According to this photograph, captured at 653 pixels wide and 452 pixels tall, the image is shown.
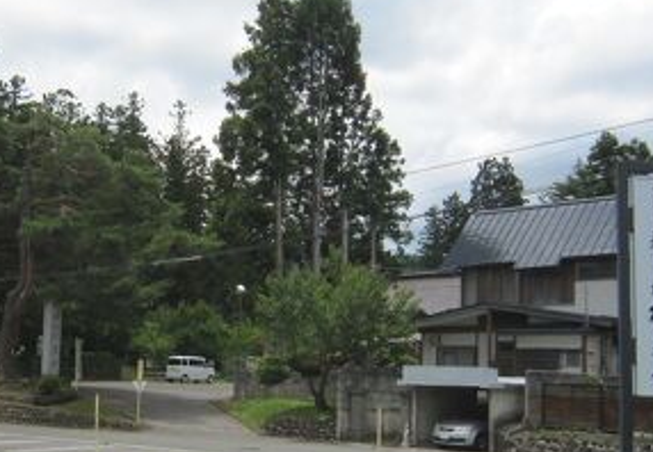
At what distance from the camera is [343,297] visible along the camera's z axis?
34.5 meters

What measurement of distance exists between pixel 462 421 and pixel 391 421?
2385mm

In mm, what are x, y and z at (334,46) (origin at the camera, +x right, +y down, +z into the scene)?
(293, -8391, 46544)

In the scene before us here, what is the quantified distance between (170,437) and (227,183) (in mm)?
20011

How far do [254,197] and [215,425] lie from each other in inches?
563

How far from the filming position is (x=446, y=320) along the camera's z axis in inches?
1440

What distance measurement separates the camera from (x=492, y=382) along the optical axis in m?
30.8

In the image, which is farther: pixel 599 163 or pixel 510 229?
pixel 599 163

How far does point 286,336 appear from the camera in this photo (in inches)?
1390

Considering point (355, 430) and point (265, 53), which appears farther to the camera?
point (265, 53)

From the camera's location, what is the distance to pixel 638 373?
39.5ft

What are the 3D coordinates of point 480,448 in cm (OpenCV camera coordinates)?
(472, 692, 3076)

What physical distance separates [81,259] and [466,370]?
640 inches

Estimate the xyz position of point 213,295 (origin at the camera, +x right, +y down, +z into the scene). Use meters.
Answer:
(-6.36, 3.90, 54.27)

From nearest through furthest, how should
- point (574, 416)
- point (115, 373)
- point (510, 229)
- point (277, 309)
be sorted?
1. point (574, 416)
2. point (277, 309)
3. point (510, 229)
4. point (115, 373)

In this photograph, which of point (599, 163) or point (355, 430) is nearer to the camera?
point (355, 430)

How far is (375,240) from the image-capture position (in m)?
50.3

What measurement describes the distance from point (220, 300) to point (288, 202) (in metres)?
11.1

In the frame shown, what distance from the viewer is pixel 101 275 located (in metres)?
37.9

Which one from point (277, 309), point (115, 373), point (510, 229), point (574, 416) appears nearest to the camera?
point (574, 416)

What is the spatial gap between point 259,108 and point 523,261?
1384 cm

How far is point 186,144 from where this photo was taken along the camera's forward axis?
213ft

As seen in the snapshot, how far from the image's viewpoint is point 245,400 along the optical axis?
1648 inches
